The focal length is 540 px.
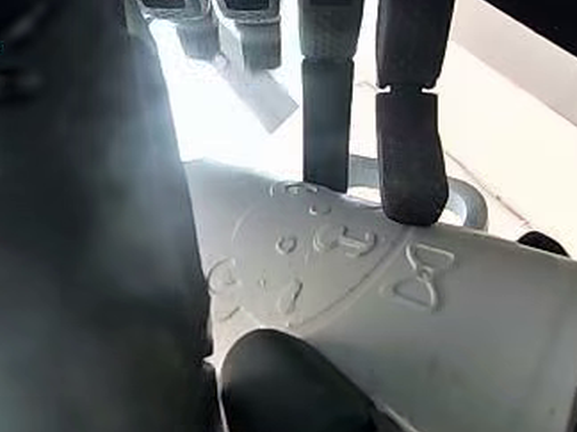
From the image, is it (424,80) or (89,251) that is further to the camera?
(424,80)

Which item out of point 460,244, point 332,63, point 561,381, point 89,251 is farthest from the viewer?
point 332,63

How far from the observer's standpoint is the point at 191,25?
124mm

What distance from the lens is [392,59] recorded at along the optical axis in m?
0.13

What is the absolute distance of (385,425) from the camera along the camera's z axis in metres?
0.08

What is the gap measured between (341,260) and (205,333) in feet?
0.18

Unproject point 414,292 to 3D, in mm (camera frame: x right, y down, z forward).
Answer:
(25, 15, 111)

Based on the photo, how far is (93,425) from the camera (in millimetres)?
63

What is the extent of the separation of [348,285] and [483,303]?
0.03 m

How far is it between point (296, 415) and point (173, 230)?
3.7 centimetres

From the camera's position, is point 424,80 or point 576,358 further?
point 424,80

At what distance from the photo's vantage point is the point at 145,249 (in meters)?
0.06

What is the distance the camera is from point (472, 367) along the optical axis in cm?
9.7

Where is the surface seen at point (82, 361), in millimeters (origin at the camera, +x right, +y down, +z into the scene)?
(-22, 15, 60)

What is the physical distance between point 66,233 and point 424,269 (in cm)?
7.9

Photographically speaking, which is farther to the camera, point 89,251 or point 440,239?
point 440,239

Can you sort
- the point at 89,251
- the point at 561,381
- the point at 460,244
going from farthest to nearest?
the point at 460,244
the point at 561,381
the point at 89,251

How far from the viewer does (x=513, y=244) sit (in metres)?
0.11

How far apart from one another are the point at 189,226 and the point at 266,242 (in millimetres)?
71

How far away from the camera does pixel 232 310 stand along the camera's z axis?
128 mm

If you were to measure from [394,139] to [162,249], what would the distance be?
8.5 centimetres

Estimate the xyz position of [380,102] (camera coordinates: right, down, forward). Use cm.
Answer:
(2.3, -2.9, 13.5)

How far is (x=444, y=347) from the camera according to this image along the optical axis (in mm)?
101
